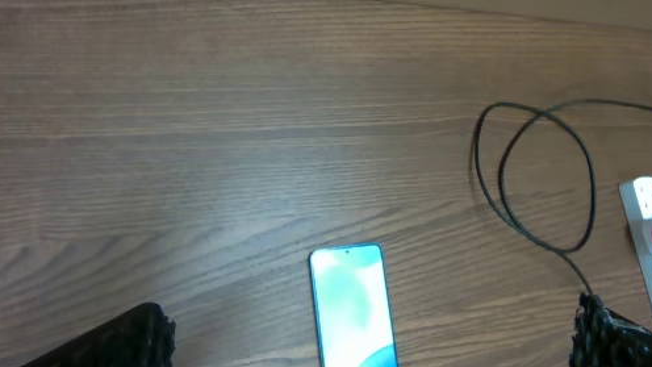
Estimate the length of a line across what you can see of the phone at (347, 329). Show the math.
Real span ~ 7.2 cm
Edges: (318, 333), (390, 324)
Apparent span = sqrt((390 - 318)**2 + (333 - 324)**2) = 73 px
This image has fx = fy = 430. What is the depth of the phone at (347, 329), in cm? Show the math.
Depth = focal length * real span / apparent span = 430 * 7.2 / 73 = 42.4 cm
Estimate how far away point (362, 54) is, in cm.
50.2
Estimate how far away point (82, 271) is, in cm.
34.8
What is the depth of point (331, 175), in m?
0.45
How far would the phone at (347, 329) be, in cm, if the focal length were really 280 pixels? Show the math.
Depth = focal length * real span / apparent span = 280 * 7.2 / 73 = 27.6 cm
